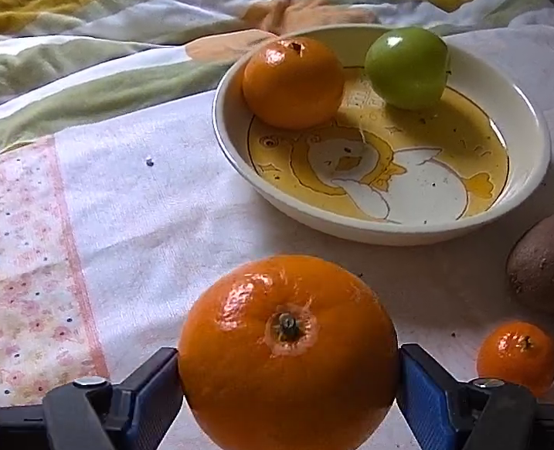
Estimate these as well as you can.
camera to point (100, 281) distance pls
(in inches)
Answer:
The camera is 11.4 inches from point (100, 281).
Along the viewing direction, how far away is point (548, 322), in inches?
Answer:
Close to 10.5 inches.
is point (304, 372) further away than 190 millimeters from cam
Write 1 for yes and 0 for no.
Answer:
0
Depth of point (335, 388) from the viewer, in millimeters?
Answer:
Maybe 125 millimeters.
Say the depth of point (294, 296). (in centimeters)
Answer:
13.5 centimeters or so.
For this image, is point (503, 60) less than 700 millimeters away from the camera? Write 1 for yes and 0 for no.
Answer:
1
